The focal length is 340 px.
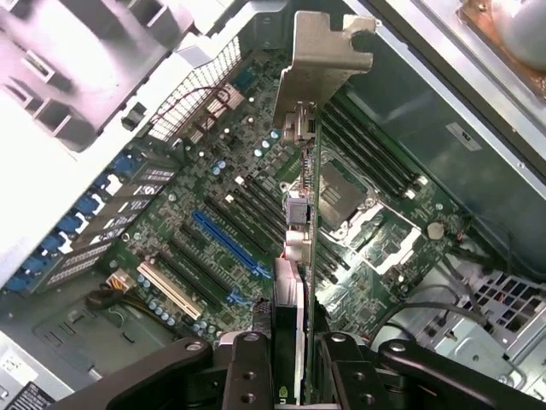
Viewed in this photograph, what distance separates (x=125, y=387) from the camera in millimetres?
79

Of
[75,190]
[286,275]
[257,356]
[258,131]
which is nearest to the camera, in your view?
[257,356]

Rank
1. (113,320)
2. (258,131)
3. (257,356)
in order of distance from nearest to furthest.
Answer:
(257,356)
(113,320)
(258,131)

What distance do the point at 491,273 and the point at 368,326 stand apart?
159mm

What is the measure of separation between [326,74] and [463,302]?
1.267ft

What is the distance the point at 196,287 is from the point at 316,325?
266 millimetres

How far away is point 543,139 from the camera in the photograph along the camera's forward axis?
395 mm

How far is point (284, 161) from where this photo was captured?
14.50 inches

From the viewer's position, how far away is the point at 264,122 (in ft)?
1.21

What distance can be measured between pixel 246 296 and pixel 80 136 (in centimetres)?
25.8

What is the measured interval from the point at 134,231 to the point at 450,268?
36.8 cm

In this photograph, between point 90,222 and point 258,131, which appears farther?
point 258,131

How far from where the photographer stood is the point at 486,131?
226 mm

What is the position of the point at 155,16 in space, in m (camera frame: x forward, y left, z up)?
(0.334, 0.117, 0.193)

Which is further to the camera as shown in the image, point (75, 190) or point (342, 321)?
point (342, 321)

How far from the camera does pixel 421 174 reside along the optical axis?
0.36 meters

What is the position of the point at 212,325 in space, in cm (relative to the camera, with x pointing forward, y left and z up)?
(38.0, 6.7, -13.2)

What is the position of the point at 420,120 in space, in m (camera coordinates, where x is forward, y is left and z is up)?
(0.287, -0.127, 0.076)

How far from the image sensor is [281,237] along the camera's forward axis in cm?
37.4

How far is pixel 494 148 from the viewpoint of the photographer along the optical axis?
227 mm

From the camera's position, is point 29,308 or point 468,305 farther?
point 468,305

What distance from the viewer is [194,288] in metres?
0.37

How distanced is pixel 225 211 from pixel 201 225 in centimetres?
3.1
